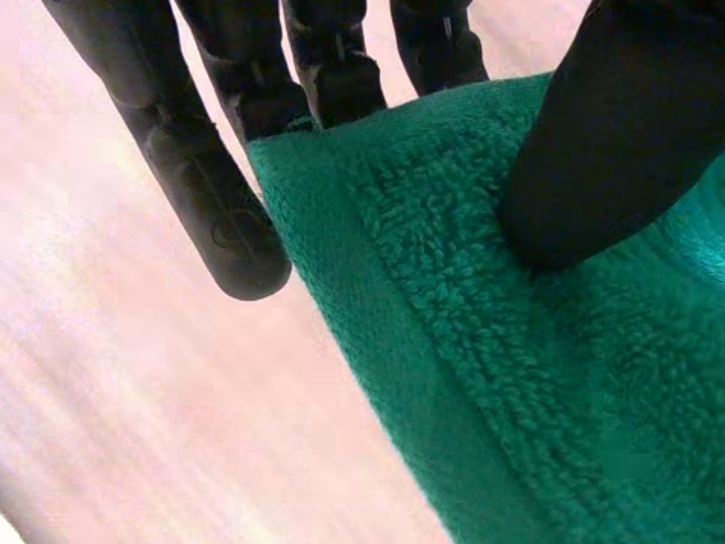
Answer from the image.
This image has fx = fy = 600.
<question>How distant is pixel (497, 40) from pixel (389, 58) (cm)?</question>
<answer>About 10.1 centimetres.</answer>
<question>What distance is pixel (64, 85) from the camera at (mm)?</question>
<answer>551 millimetres from the camera.</answer>
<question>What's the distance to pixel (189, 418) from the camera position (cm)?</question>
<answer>I'd estimate 52.5 centimetres.</answer>
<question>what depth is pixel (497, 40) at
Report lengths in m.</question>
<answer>That's 0.547 metres.</answer>
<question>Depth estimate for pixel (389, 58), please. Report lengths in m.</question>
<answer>Pixel (389, 58) sits about 0.549 metres away.</answer>
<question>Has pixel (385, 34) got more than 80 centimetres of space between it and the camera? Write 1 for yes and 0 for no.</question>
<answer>0</answer>
